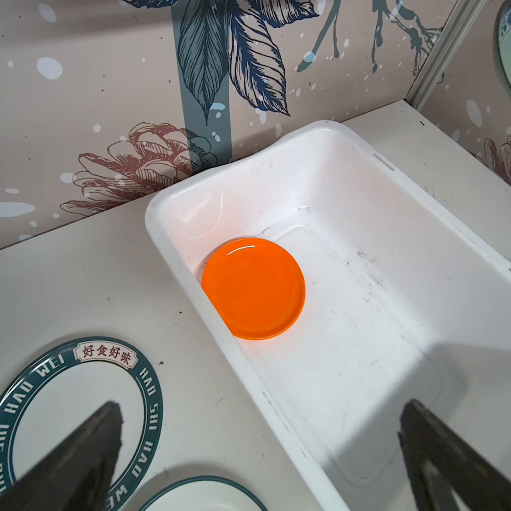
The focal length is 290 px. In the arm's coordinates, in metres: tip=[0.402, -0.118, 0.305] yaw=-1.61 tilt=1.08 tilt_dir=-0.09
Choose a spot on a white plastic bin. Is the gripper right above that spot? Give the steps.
White plastic bin: at (425, 320)
Spot straight below the gripper: (231, 450)
Error right in the picture ~ 0.278 m
Error up in the picture ~ 0.149 m
Picture right, in the arm's axes = (cos(yaw), sin(yaw)) = (cos(-1.61), sin(-1.61)) = (-0.039, -0.999)
Picture up, in the arm's axes = (-sin(yaw), cos(yaw)) = (0.999, -0.039)
Move = error right * picture right + error up * picture up = 0.278 * (-0.039, -0.999) + 0.149 * (0.999, -0.039) = (0.138, -0.284) m
Target = tip + move = (0.402, -0.118) + (0.138, -0.284) = (0.540, -0.402) m
Distance to move = sqrt(0.138**2 + (-0.284)**2) = 0.316 m
Lined up (within 0.02 m)? 0.316 >= 0.02, so no
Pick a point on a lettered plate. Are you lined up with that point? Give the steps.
Lettered plate: at (90, 371)
Spot straight below the gripper: (231, 450)
Error right in the picture ~ -0.177 m
Error up in the picture ~ 0.075 m
Picture right, in the arm's axes = (cos(yaw), sin(yaw)) = (cos(-1.61), sin(-1.61)) = (-0.039, -0.999)
Picture up, in the arm's axes = (-sin(yaw), cos(yaw)) = (0.999, -0.039)
Move = error right * picture right + error up * picture up = -0.177 * (-0.039, -0.999) + 0.075 * (0.999, -0.039) = (0.082, 0.174) m
Target = tip + move = (0.402, -0.118) + (0.082, 0.174) = (0.484, 0.056) m
Distance to move = sqrt(0.082**2 + 0.174**2) = 0.192 m
Lined up (within 0.02 m)? 0.192 >= 0.02, so no
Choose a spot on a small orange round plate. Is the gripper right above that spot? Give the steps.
Small orange round plate: at (251, 275)
Spot straight below the gripper: (231, 450)
Error right in the picture ~ 0.019 m
Error up in the picture ~ 0.205 m
Picture right, in the arm's axes = (cos(yaw), sin(yaw)) = (cos(-1.61), sin(-1.61)) = (-0.039, -0.999)
Picture up, in the arm's axes = (-sin(yaw), cos(yaw)) = (0.999, -0.039)
Move = error right * picture right + error up * picture up = 0.019 * (-0.039, -0.999) + 0.205 * (0.999, -0.039) = (0.204, -0.027) m
Target = tip + move = (0.402, -0.118) + (0.204, -0.027) = (0.606, -0.145) m
Distance to move = sqrt(0.204**2 + (-0.027)**2) = 0.206 m
Lined up (within 0.02 m)? 0.206 >= 0.02, so no
